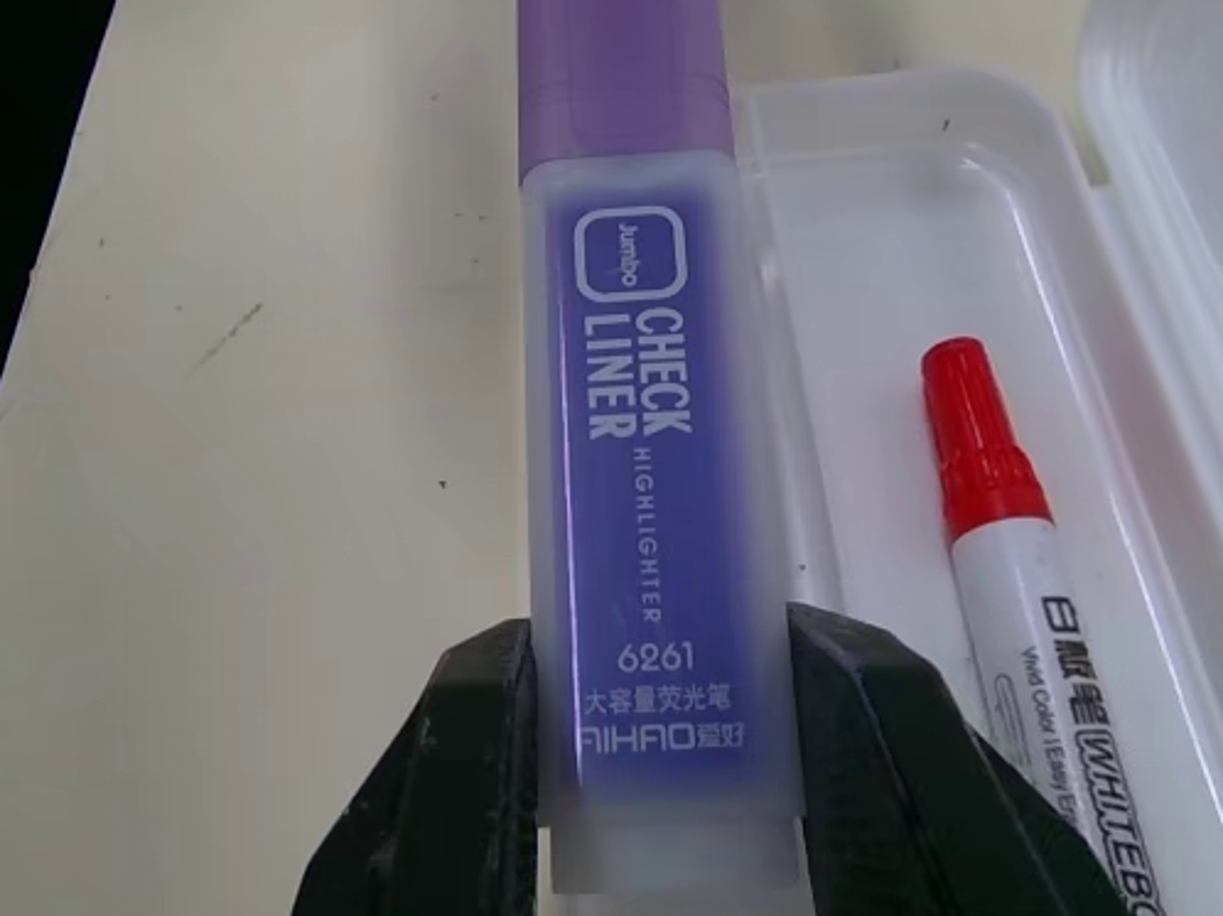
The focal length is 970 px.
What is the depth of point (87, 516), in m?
0.163
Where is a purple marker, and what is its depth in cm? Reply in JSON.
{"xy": [671, 772], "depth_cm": 8.7}
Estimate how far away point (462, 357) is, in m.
0.173
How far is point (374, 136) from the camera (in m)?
0.198
